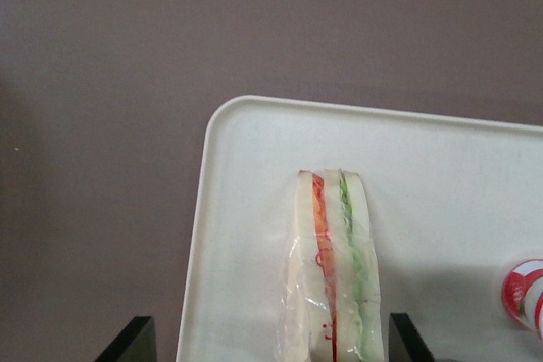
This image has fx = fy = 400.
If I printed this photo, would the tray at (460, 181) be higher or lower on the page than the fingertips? Higher.
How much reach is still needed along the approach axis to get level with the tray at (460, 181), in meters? ~0.130 m.
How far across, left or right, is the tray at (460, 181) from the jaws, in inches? 5.2 in right.
